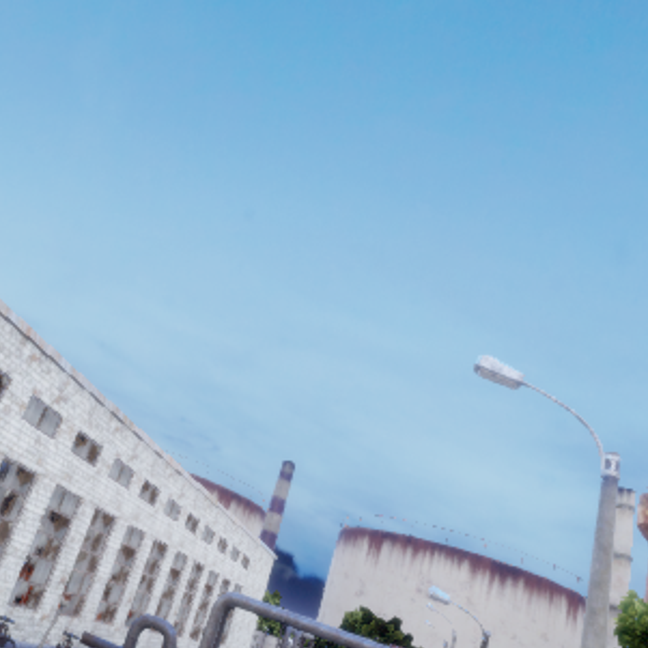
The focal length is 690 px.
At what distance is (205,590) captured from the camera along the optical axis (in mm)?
55283

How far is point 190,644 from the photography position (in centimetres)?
5133

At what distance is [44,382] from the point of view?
26116 millimetres

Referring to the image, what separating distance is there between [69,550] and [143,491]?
24.3m

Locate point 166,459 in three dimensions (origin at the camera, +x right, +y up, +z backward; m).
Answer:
(-9.42, -7.99, -39.41)

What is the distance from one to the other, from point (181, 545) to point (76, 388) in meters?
20.7

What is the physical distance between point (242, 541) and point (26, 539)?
3505 cm

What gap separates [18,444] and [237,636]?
154ft

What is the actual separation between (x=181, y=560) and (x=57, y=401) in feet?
79.9

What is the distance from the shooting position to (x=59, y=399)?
27.5 meters

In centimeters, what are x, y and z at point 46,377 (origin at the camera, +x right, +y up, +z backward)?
(-1128, -224, -2622)

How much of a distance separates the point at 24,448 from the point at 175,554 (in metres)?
25.0

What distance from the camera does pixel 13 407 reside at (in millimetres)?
24469

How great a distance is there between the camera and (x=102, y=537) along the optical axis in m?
35.2

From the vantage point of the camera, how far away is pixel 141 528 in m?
38.3

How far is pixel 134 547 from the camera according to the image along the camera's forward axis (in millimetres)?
38264

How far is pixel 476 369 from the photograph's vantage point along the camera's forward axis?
46.1 ft

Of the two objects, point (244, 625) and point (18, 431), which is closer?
point (18, 431)

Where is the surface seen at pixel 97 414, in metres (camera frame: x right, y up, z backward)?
(-10.72, -4.30, -30.95)
